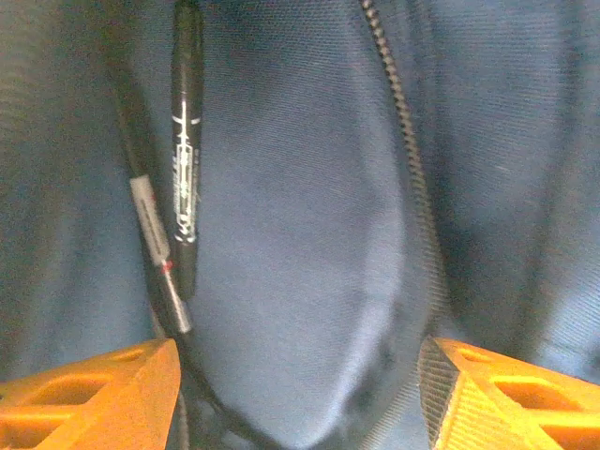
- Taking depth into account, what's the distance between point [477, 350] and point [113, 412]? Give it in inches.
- About 3.0 inches, straight-line.
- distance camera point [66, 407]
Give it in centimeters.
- 6.1 centimeters.
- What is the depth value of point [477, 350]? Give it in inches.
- Depth: 3.3 inches.
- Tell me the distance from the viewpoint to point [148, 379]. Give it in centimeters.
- It's 7.7 centimeters away.
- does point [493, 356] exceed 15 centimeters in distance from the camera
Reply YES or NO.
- NO
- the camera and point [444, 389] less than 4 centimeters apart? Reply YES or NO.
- NO
